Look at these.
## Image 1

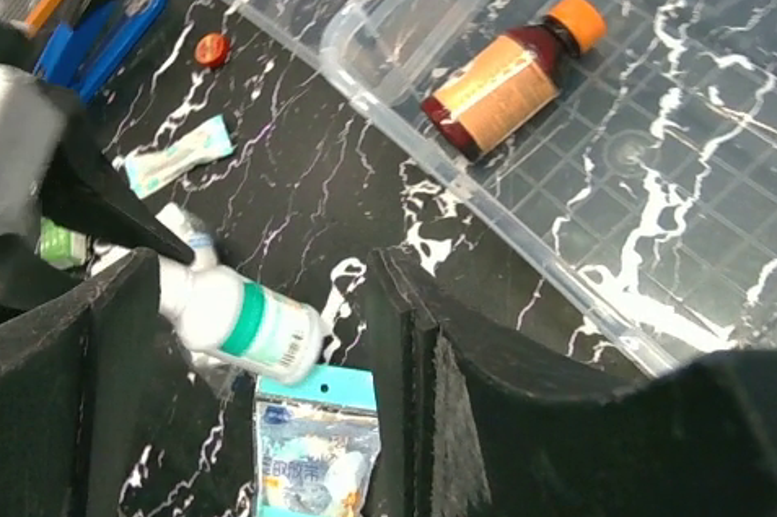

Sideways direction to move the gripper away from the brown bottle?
Left

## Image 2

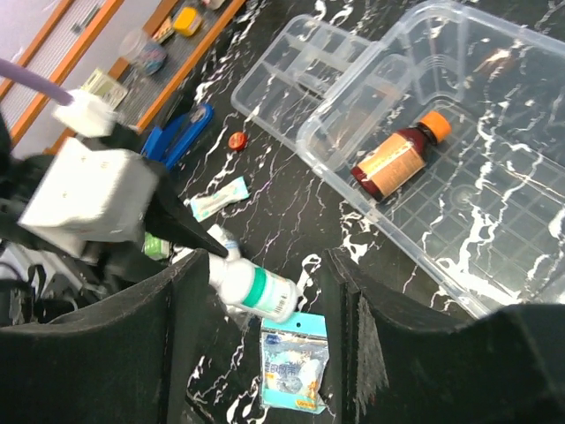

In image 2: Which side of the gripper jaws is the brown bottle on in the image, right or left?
Right

